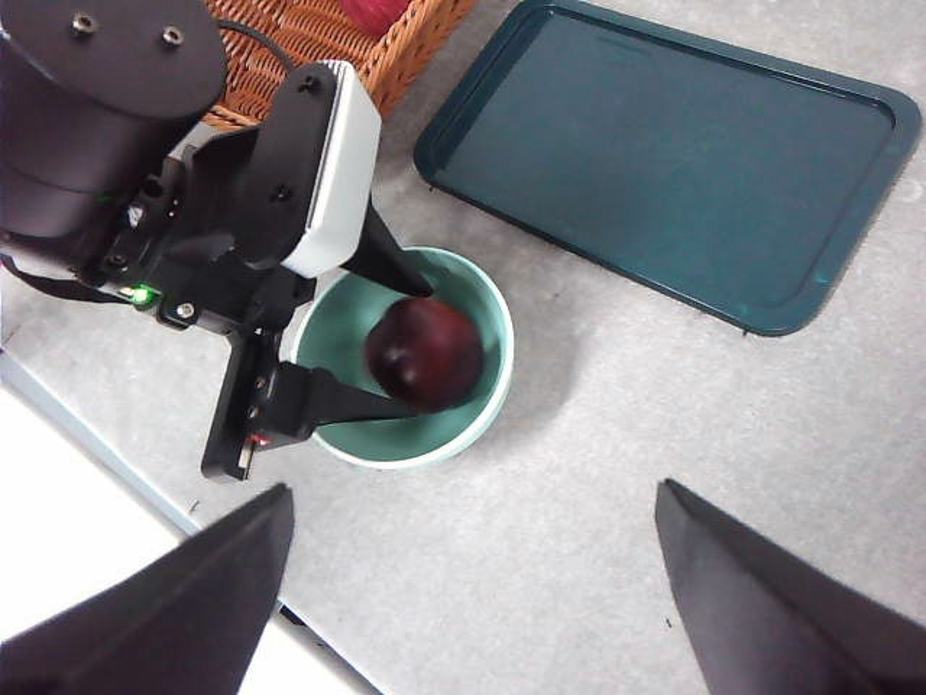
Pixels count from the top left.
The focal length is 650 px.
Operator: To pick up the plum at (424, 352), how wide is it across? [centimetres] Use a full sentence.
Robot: A gripper closing on the plum at (424, 352) needs an opening of about 6.1 cm.
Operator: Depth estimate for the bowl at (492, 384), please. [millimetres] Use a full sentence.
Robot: The bowl at (492, 384) appears at a camera distance of 344 mm.
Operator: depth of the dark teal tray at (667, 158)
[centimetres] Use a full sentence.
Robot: The distance from the camera to the dark teal tray at (667, 158) is 39.1 cm.
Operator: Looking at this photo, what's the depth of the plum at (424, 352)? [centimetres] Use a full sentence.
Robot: The distance between the lens and the plum at (424, 352) is 32.1 cm.
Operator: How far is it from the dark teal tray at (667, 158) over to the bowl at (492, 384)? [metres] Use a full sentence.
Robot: distance from the dark teal tray at (667, 158) to the bowl at (492, 384) is roughly 0.176 m
